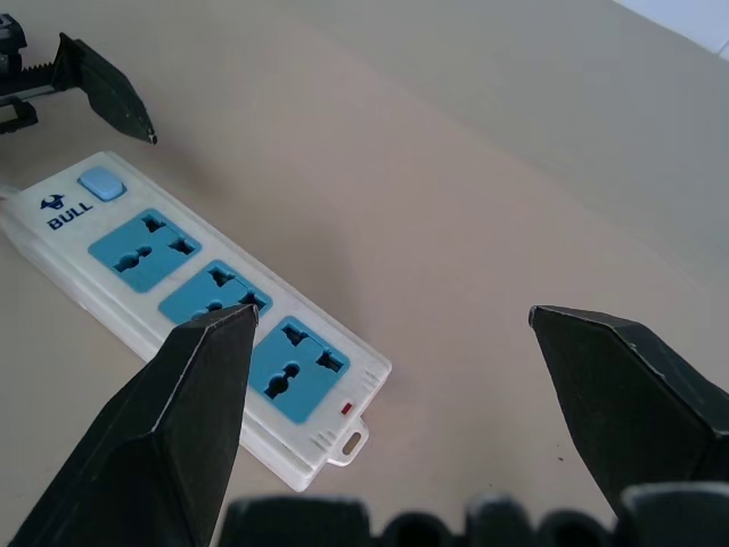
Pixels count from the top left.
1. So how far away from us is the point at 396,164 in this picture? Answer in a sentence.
The distance between the lens and the point at 396,164 is 31.8 cm.
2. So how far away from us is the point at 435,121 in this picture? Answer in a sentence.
The distance between the lens and the point at 435,121 is 35.7 cm.
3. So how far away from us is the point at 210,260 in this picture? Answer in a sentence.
The distance between the lens and the point at 210,260 is 20.1 cm.
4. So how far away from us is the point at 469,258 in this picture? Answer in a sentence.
The distance between the lens and the point at 469,258 is 28.4 cm.
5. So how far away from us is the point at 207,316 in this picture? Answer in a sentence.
The distance between the lens and the point at 207,316 is 8.8 cm.
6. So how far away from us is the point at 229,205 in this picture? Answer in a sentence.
The distance between the lens and the point at 229,205 is 26.3 cm.
